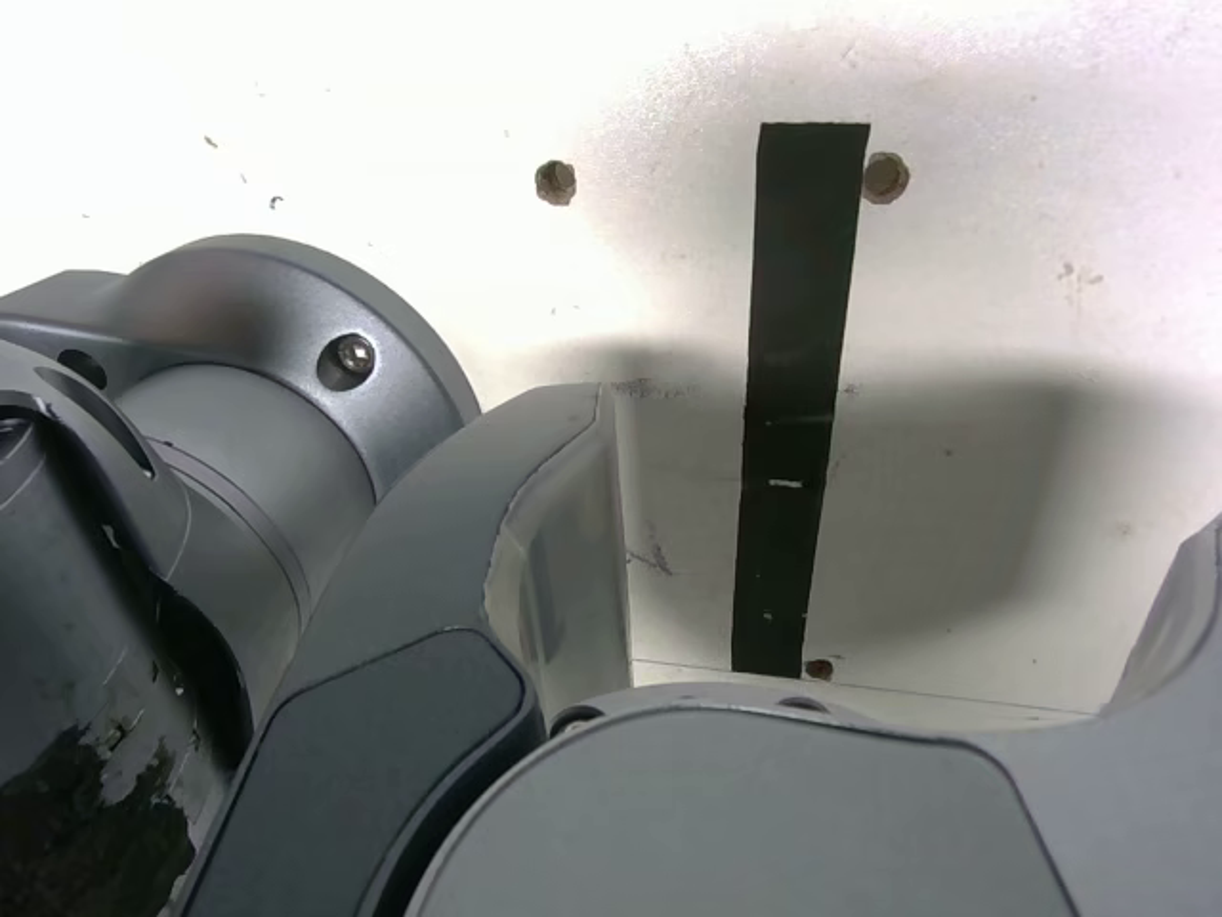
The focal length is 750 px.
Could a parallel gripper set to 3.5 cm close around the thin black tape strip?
Yes
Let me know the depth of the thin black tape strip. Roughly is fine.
About 17 cm from the camera.
